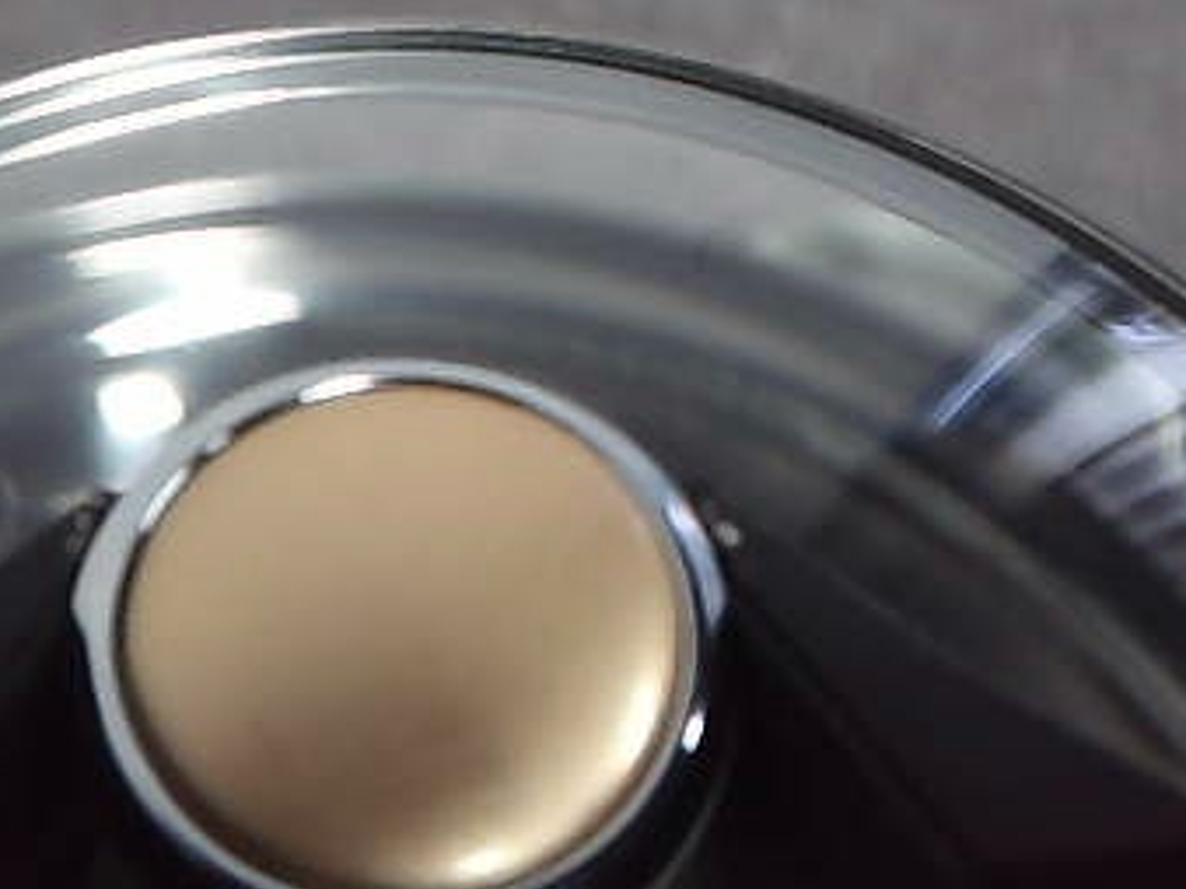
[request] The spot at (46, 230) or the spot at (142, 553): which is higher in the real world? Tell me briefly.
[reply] The spot at (142, 553) is higher.
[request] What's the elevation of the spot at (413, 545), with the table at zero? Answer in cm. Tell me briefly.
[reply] Its height is 20.8 centimeters.
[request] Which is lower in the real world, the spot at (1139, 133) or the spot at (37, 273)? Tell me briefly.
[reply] The spot at (1139, 133) is lower.
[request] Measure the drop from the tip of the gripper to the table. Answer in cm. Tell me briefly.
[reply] The drop is 18.3 centimeters.
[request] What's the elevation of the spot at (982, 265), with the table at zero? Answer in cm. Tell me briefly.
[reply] Its height is 16.6 centimeters.
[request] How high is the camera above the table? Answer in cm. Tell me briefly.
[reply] The camera is at 29.4 centimeters.
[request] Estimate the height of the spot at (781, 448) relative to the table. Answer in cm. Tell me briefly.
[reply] Its height is 15.4 centimeters.
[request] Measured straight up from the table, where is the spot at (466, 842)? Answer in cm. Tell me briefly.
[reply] It's 20.7 centimeters up.
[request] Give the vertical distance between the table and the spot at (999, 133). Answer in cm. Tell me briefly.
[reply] Its height is 0.0 centimeters.
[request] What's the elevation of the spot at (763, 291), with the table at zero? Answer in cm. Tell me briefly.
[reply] Its height is 16.2 centimeters.
